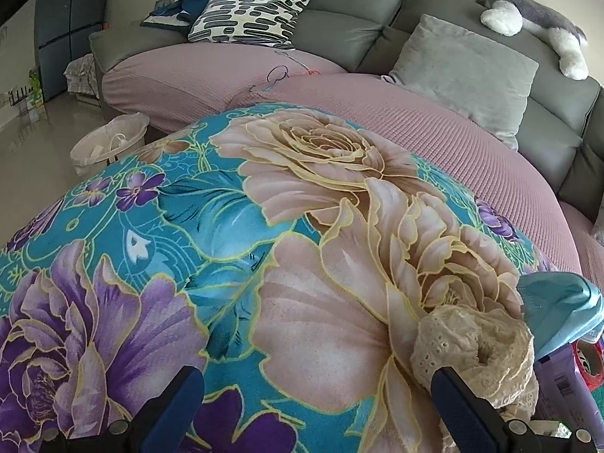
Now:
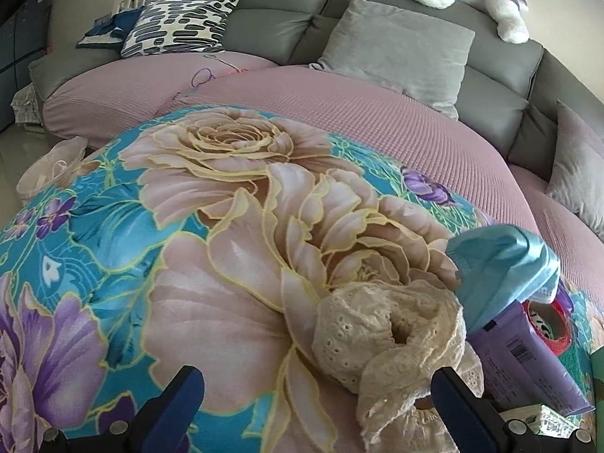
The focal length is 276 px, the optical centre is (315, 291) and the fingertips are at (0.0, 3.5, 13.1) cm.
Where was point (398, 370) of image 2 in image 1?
[483, 385]
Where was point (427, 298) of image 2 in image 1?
[503, 326]
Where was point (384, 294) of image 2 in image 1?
[471, 319]
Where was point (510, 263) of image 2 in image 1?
[573, 307]
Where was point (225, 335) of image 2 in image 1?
[336, 339]
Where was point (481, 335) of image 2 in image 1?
[537, 366]
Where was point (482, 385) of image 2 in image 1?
[534, 407]
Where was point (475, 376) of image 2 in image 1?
[532, 398]
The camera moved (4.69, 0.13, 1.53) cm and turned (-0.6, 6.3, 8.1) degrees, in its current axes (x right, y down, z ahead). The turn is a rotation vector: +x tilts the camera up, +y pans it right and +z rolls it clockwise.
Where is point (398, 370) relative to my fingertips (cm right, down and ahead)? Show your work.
Same point in image 1: (483, 385)
Lens distortion: too large to triangulate
Depth by eye ~ 11.2 cm
Right of the camera ~ 3.6 cm
Down from the camera ~ 3.4 cm
Offset = (right, down, depth) - fingertips = (3.6, 3.4, 11.2) - (0.0, 3.5, 13.1) = (3.6, -0.1, -1.9) cm
Between the fingers? maybe
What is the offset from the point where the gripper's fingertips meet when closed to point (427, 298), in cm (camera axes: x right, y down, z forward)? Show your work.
Same point in image 1: (503, 326)
Lens distortion: too large to triangulate
Depth by eye ~ 13.9 cm
Right of the camera ~ 6.0 cm
Down from the camera ~ 0.4 cm
Offset = (right, down, depth) - fingertips = (6.0, 0.4, 13.9) - (0.0, 3.5, 13.1) = (6.0, -3.1, 0.8) cm
Between the fingers? no
